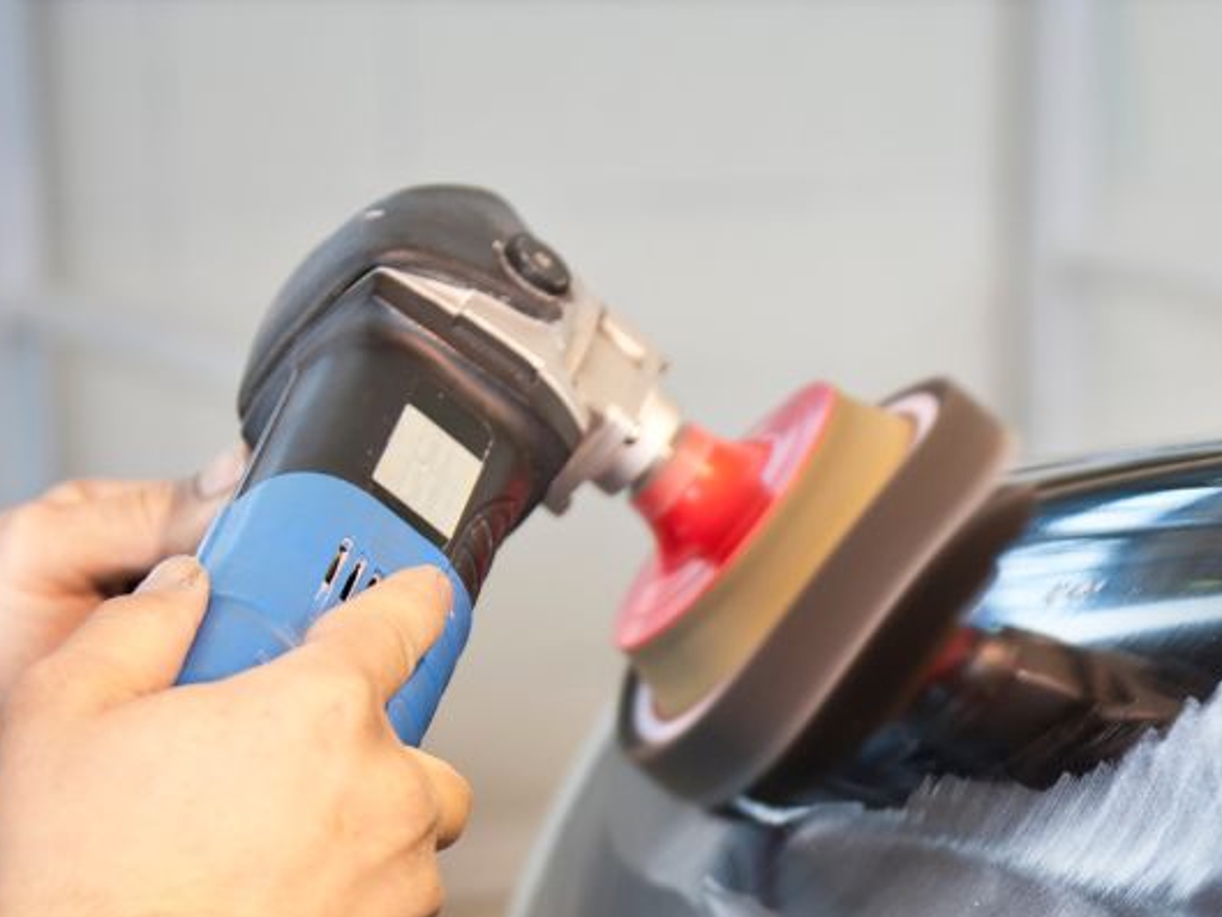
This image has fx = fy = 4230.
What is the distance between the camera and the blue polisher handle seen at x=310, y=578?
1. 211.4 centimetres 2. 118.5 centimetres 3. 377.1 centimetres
2

